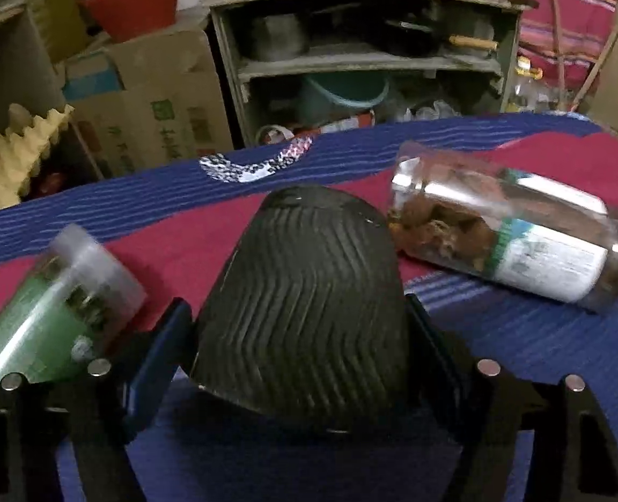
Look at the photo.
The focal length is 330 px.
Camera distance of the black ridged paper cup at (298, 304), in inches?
3.7 inches.
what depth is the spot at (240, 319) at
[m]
0.094 meters.
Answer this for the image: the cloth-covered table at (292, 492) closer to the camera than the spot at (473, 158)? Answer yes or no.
Yes.
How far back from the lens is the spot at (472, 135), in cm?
21.6 centimeters.
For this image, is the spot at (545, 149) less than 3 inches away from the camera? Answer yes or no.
No.
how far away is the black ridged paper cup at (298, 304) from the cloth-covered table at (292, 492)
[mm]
85 millimeters.
